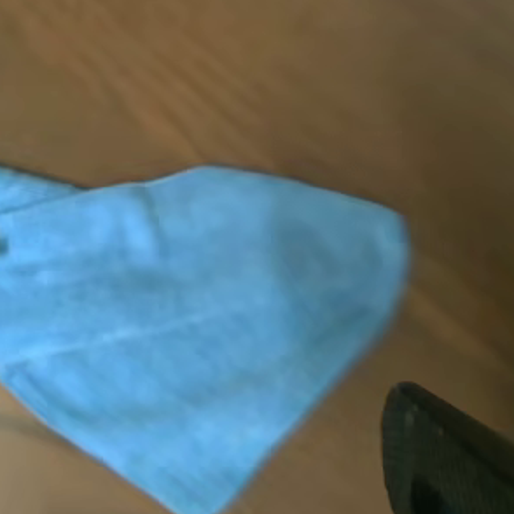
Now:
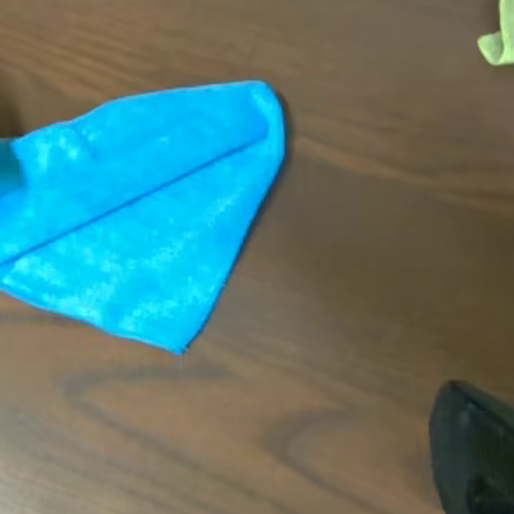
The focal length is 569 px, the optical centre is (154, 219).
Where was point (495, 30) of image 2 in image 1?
out of view
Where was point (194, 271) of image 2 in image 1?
[242, 433]
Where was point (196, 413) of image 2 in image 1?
out of view
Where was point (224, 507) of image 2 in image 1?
out of view
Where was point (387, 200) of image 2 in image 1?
[475, 393]
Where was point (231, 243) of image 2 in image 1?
[292, 406]
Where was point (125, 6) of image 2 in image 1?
[250, 15]
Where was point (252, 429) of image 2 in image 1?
out of view
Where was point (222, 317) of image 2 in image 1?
[255, 489]
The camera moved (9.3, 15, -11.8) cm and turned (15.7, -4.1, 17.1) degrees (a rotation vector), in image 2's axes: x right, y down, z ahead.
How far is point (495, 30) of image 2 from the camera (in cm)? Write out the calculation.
Same point in image 1: out of view, so can't triangulate
Depth ≈ 50.1 cm
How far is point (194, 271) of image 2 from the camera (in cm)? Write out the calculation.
Same point in image 1: (242, 433)
Lens distortion: small
Corrected for the turn = (242, 433) rotated by (-15.7, 4.1, -17.1) degrees = (396, 590)
Disparity in y = 590 − 271 = 319 px
Pixels from centre = 590 − 219 = 371 px
Depth = (focal length × move down − pixels from centre × move ahead) / disparity = (569 × 15 − 371 × (-11.8)) / 319 = (8535 − (-4377.8)) / 319 = 12912.8 / 319 = 40.5 cm
